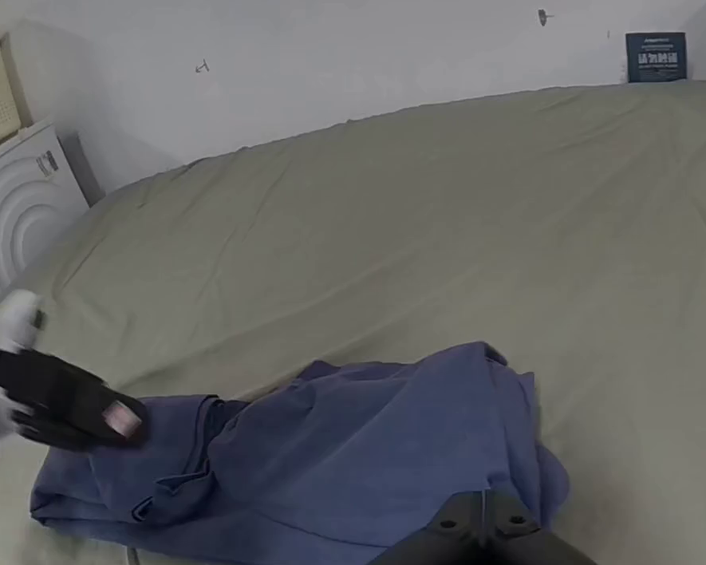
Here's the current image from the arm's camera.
Q1. What is the distance between the camera and pixel [459, 525]?
Options: 3.4 in | 6.7 in
A1. 3.4 in

Q2. Compute the depth of pixel [690, 158] in camera coordinates.
Options: 73.4 in | 19.0 in | 37.4 in
A2. 19.0 in

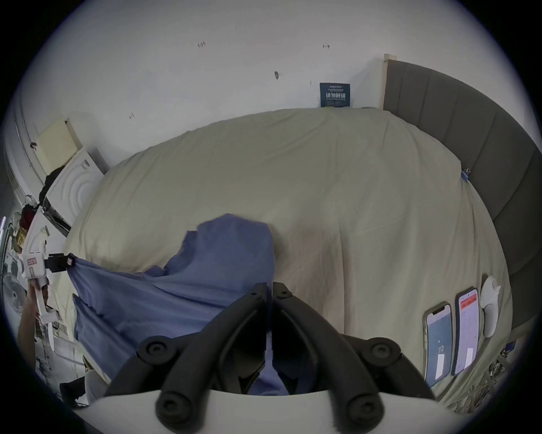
Q3. What is the distance between the camera and pixel [339, 182]?
Options: 24.6 in | 17.2 in | 35.2 in | 12.0 in
A3. 12.0 in

Q4. Compute the depth of pixel [211, 168] in camera coordinates.
Options: 9.1 in | 30.0 in | 16.5 in
A4. 16.5 in

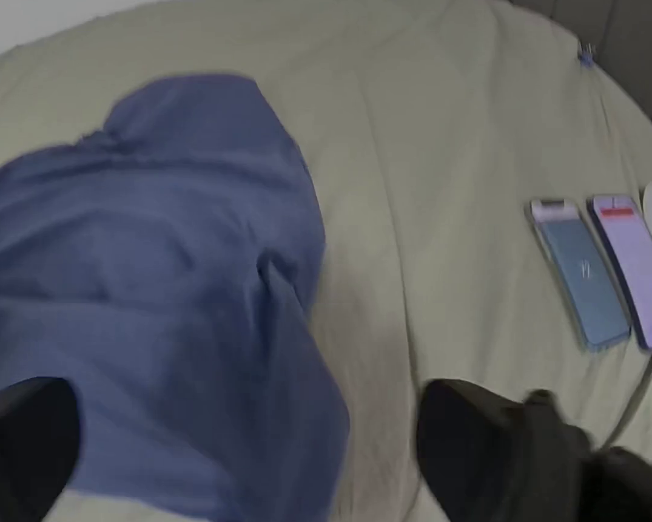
Q5. What is the distance between the camera and pixel [324, 119]?
Options: 15.1 in | 24.4 in | 39.2 in | 9.4 in
A5. 15.1 in

Q6. Compute the depth of pixel [369, 161] in camera coordinates.
Options: 21.6 in | 34.3 in | 13.6 in | 54.4 in
A6. 13.6 in

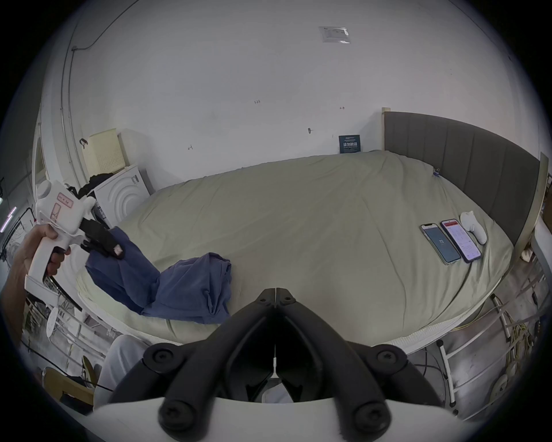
Q7. What is the distance between the camera and pixel [352, 333]?
Options: 2.2 in | 4.2 in | 1.2 in | 8.0 in
A7. 8.0 in

Q8. Compute the depth of pixel [222, 123] in camera coordinates.
Options: 19.4 in | 42.0 in
A8. 42.0 in

